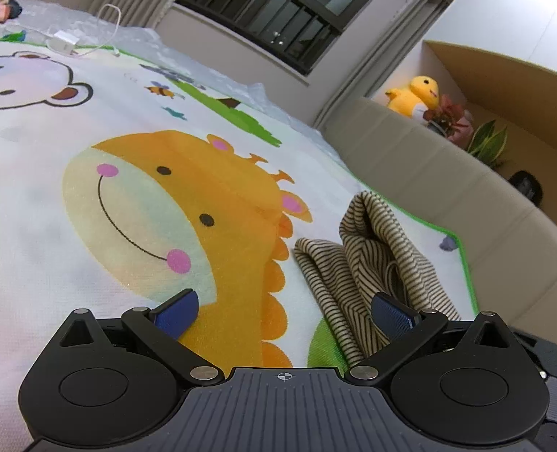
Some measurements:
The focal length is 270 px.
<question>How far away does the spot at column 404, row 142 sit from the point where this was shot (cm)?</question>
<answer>About 88.0 cm.</answer>
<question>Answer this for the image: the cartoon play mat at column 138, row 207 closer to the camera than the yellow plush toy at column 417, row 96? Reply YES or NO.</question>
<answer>YES</answer>
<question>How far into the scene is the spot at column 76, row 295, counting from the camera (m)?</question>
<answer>About 0.097 m from the camera.</answer>
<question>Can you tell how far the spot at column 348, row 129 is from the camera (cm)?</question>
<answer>Depth: 121.5 cm.</answer>
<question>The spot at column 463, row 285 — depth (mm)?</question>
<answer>The camera is 492 mm from the spot at column 463, row 285.</answer>
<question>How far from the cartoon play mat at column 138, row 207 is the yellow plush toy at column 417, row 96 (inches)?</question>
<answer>Somewhere around 55.3 in.</answer>
